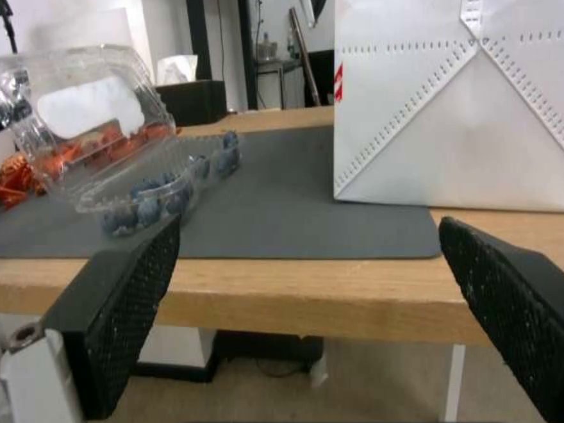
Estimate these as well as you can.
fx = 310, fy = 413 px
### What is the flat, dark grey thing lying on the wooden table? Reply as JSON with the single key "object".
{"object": "mat"}

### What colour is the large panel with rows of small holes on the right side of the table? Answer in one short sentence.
The panel is white.

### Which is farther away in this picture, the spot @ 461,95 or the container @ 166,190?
the container

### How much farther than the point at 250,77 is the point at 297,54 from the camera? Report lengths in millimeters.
1079 millimeters

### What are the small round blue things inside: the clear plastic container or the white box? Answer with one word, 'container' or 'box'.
container

